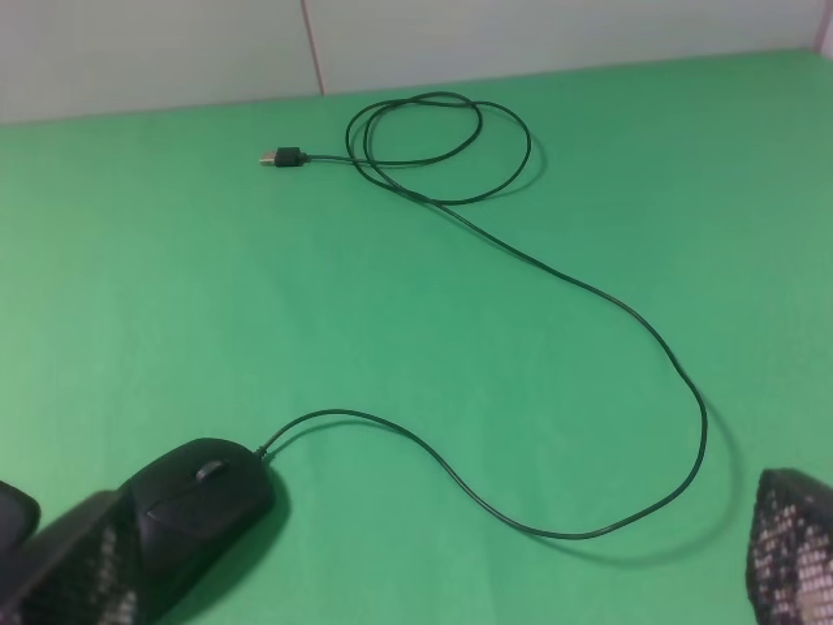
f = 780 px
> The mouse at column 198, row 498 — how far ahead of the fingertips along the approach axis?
22.3 cm
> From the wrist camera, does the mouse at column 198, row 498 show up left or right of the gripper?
left
